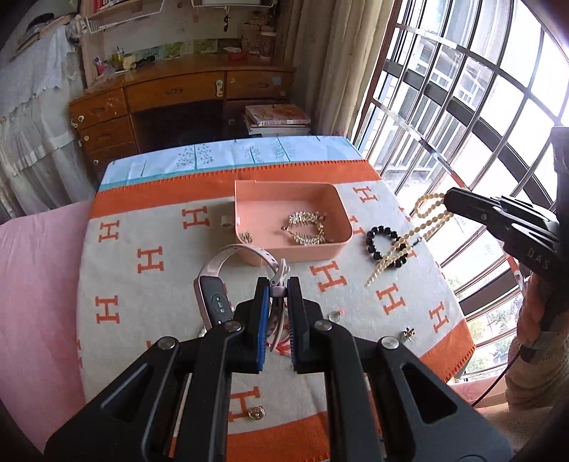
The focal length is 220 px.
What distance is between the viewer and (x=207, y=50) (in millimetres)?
1070

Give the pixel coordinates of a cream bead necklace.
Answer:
(423, 227)

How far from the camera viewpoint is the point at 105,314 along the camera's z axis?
23.0 centimetres

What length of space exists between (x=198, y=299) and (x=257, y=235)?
0.220m

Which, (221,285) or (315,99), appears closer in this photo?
(221,285)

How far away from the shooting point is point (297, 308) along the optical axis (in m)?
0.090

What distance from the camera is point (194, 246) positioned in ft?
1.074

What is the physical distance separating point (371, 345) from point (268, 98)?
1.166 metres

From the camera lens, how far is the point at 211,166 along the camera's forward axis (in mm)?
447

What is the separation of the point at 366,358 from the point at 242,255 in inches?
10.55

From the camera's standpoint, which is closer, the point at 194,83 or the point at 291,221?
the point at 291,221

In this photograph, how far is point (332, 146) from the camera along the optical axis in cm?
56.1

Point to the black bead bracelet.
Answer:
[382,242]

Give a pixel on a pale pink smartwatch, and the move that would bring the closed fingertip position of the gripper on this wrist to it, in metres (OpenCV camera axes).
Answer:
(217,284), offset (-0.042, 0.007, 0.011)

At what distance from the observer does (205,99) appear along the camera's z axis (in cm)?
91.0

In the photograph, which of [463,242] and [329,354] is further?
[463,242]

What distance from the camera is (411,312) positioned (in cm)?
29.8

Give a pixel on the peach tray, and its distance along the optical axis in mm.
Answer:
(336, 199), 376 mm

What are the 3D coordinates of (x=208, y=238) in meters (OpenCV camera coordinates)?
(-0.114, 0.023, 0.340)

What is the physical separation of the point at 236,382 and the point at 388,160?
0.919 m

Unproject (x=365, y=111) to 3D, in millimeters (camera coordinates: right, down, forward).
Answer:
(401, -523, 867)
